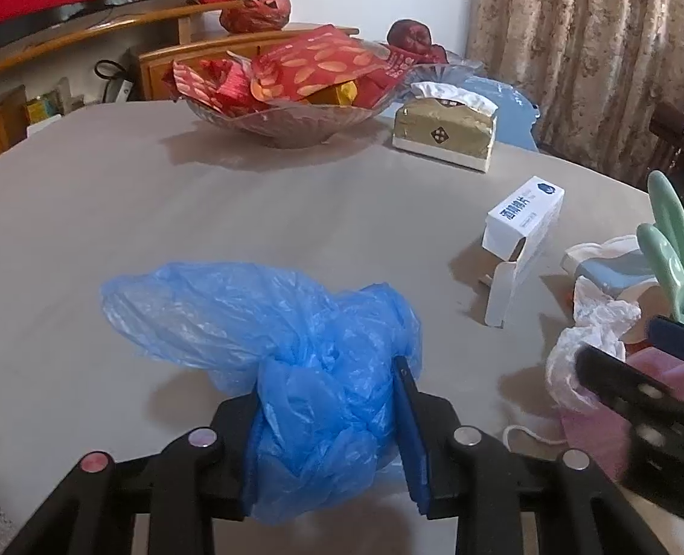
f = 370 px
**What's the distance from my viewpoint to pixel column 642, row 168, in millimeters? A rough figure will do.**
About 1419 mm

**Please tell me whether pixel column 340, row 359 or pixel column 345, row 63 is farther from the camera.**
Pixel column 345, row 63

**Looking at this photo, what's the depth of pixel column 462, row 490, in millimeters? A rough figure will do.**
About 63 mm

